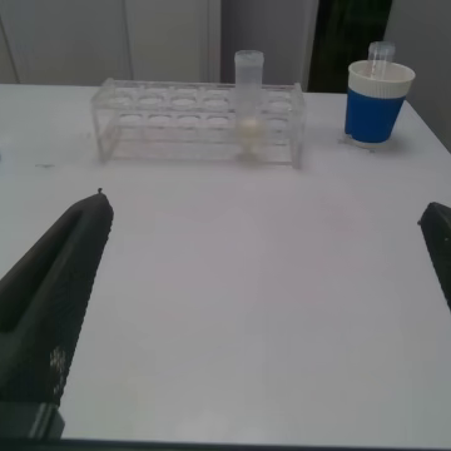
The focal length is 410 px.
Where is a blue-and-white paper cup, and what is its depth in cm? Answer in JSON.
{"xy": [376, 95], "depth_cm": 47.7}
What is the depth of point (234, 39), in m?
1.280
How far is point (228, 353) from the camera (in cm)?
28.9
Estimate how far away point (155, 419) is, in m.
0.252
